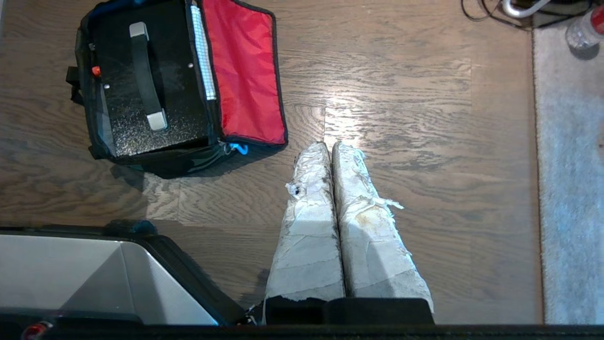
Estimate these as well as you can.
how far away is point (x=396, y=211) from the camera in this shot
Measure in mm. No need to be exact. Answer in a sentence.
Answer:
Point (x=396, y=211) has a depth from the camera of 602 mm.
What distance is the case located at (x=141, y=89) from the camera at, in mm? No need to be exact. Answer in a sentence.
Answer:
The case located at (x=141, y=89) appears at a camera distance of 476 mm.
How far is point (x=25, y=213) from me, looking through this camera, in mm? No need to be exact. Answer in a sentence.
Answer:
The distance from the camera to point (x=25, y=213) is 605 mm.
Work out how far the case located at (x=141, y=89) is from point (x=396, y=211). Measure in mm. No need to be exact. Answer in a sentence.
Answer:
The distance of the case located at (x=141, y=89) from point (x=396, y=211) is about 498 mm.
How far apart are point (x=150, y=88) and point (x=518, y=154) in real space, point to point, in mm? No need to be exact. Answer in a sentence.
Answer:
The 3D distance between point (x=150, y=88) and point (x=518, y=154) comes to 694 mm.
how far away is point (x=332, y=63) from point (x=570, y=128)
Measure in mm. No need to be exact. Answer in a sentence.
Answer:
distance from point (x=570, y=128) to point (x=332, y=63) is roughly 504 mm
